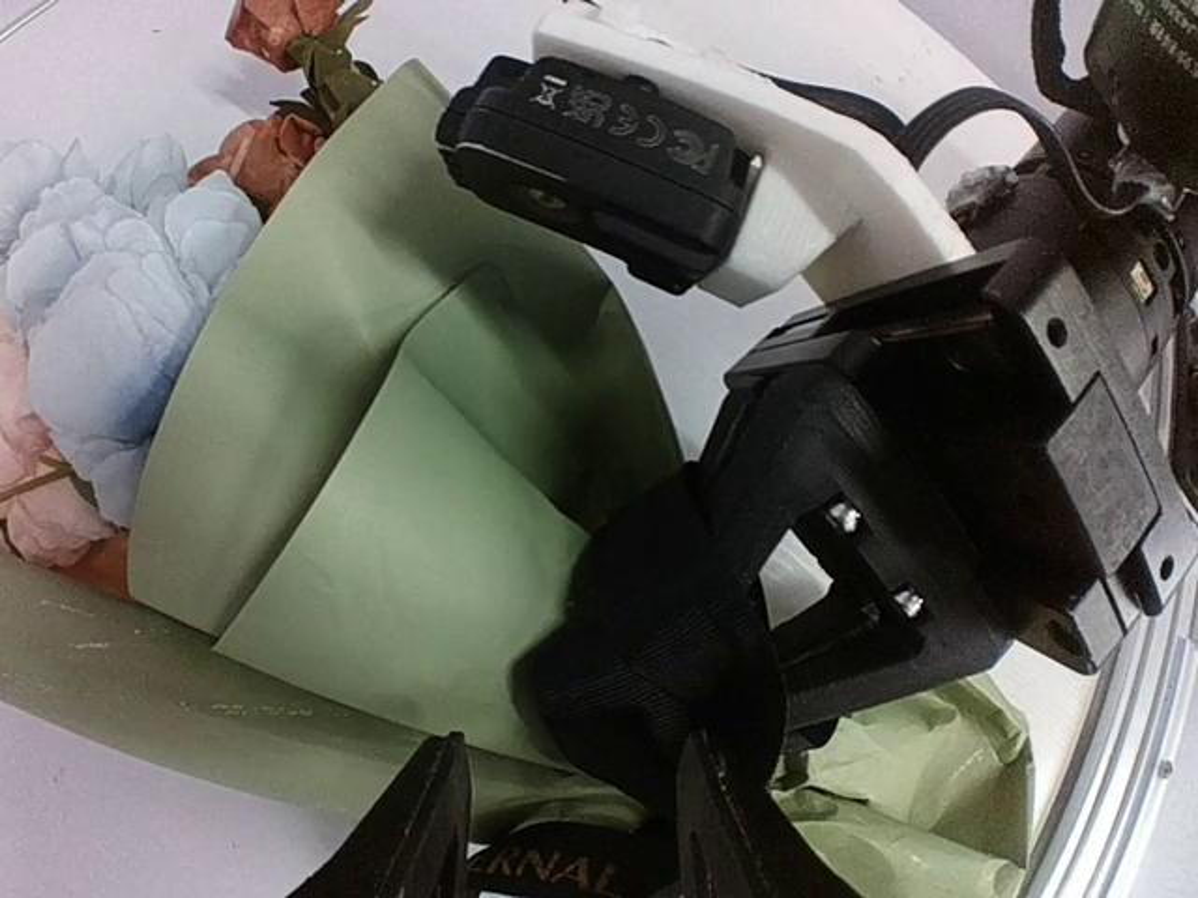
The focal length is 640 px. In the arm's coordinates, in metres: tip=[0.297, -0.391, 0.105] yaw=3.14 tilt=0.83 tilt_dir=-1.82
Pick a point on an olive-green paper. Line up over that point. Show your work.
Olive-green paper: at (422, 507)
Spot straight below the gripper: (572, 753)
Error right in the image ≈ -0.027 m
Error up in the image ≈ 0.041 m
Image right, in the arm's axes = (cos(yaw), sin(yaw)) = (cos(3.14), sin(3.14)) = (-1.000, 0.002)
Image up, in the arm's axes = (-sin(yaw), cos(yaw)) = (-0.002, -1.000)
Move = error right × image right + error up × image up = -0.027 × (-1.000, 0.002) + 0.041 × (-0.002, -1.000) = (0.027, -0.041) m
Target = tip + move = (0.297, -0.391) + (0.027, -0.041) = (0.324, -0.432) m
Length of the move = √(0.027² + (-0.041)²) = 0.049 m
Lined up already (within 0.02 m)? 0.049 ≥ 0.02, so no
